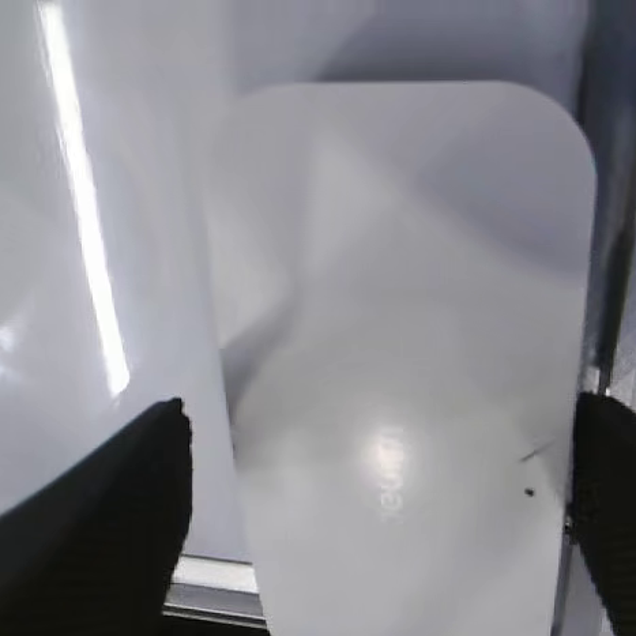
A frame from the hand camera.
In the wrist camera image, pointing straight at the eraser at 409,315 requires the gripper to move up.
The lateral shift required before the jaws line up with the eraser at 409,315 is 5 mm to the right.
